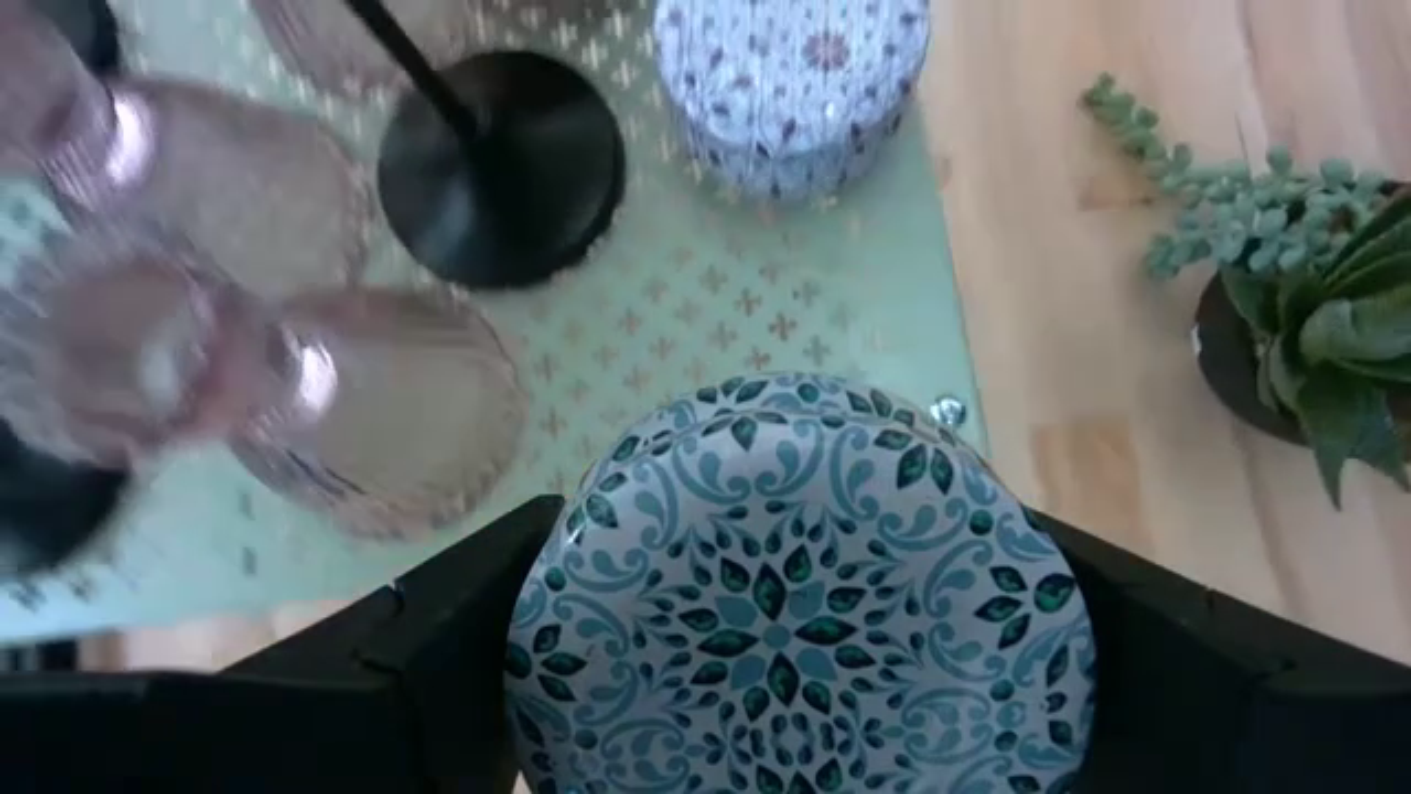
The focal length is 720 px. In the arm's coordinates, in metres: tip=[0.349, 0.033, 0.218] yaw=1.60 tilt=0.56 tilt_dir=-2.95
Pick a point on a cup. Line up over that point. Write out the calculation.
Cup: pixel (794, 596)
Going straight down, the gripper lands at: (777, 528)
Gap right in the picture ≈ 0.002 m
Gap up in the picture ≈ -0.008 m
Picture right, in the arm's axes = (cos(yaw), sin(yaw)) = (cos(1.60), sin(1.60)) = (-0.029, 1.000)
Picture up, in the arm's axes = (-sin(yaw), cos(yaw)) = (-1.000, -0.029)
Move = gap right × picture right + gap up × picture up = 0.002 × (-0.029, 1.000) + (-0.008) × (-1.000, -0.029) = (0.008, 0.002) m
Goal = tip + move = (0.349, 0.033) + (0.008, 0.002) = (0.357, 0.035) m
Length of the move = √(0.008² + 0.002²) = 0.008 m
Lined up to begin with (within 0.02 m)? 0.008 < 0.02, so yes
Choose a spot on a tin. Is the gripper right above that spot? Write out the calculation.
Tin: pixel (790, 78)
Going straight down, the gripper lands at: (777, 528)
Gap right in the picture ≈ 0.005 m
Gap up in the picture ≈ 0.098 m
Picture right, in the arm's axes = (cos(yaw), sin(yaw)) = (cos(1.60), sin(1.60)) = (-0.029, 1.000)
Picture up, in the arm's axes = (-sin(yaw), cos(yaw)) = (-1.000, -0.029)
Move = gap right × picture right + gap up × picture up = 0.005 × (-0.029, 1.000) + 0.098 × (-1.000, -0.029) = (-0.098, 0.002) m
Goal = tip + move = (0.349, 0.033) + (-0.098, 0.002) = (0.251, 0.035) m
Length of the move = √((-0.098)² + 0.002²) = 0.098 m
Lined up (within 0.02 m)? 0.098 ≥ 0.02, so no
